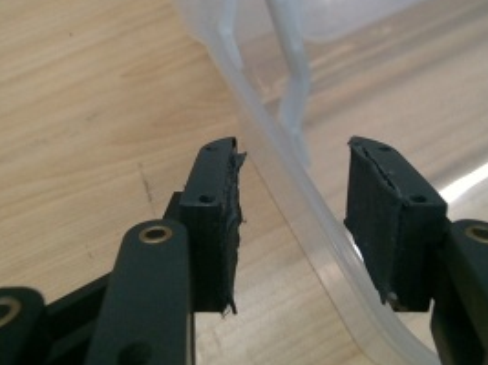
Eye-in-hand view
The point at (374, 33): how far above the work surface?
It's 0 mm up.
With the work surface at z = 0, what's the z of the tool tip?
The tips are 115 mm up.
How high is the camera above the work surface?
The camera is at 217 mm.
